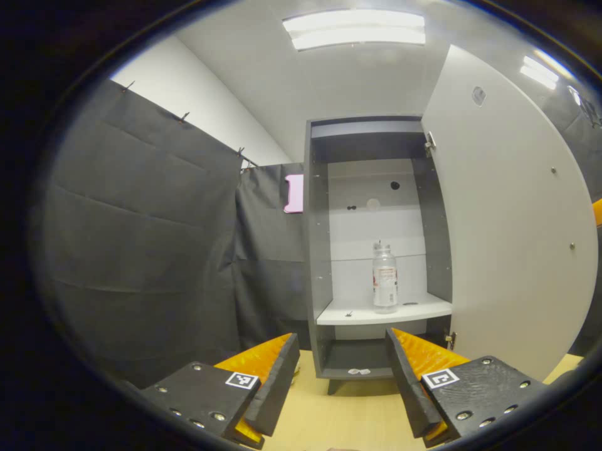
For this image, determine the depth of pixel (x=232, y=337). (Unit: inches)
I'd say 40.4 inches.
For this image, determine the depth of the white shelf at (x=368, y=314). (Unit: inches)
I'd say 18.6 inches.
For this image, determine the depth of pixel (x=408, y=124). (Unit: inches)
I'd say 19.9 inches.
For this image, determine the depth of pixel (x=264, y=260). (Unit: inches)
I'd say 48.3 inches.
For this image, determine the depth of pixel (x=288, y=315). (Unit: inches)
I'd say 43.6 inches.
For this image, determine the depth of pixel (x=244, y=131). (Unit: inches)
I'd say 86.7 inches.
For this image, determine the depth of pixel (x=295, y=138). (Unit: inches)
It's about 118.2 inches away.
